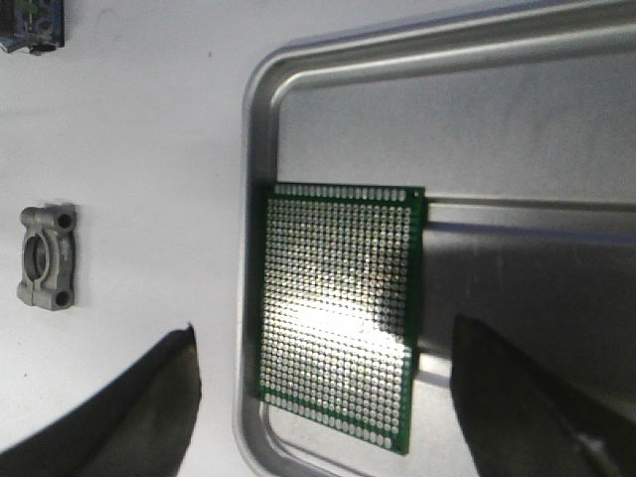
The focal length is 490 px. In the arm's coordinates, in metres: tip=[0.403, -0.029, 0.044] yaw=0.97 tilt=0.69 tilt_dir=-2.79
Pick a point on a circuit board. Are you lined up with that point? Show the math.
Circuit board: at (343, 257)
Spot straight below the gripper: (394, 334)
Offset right in the image ≈ -0.018 m
Offset up in the image ≈ 0.023 m
Image right, in the arm's axes = (cos(yaw), sin(yaw)) = (cos(0.97), sin(0.97)) = (0.565, 0.825)
Image up, in the arm's axes = (-sin(yaw), cos(yaw)) = (-0.825, 0.565)
Move = offset right · image right + offset up · image up = -0.018 · (0.565, 0.825) + 0.023 · (-0.825, 0.565) = (-0.029, -0.002) m
Goal = tip + move = (0.403, -0.029) + (-0.029, -0.002) = (0.374, -0.031) m
Distance to move = √((-0.029)² + (-0.002)²) = 0.029 m
Lined up (within 0.02 m)? 0.029 ≥ 0.02, so no
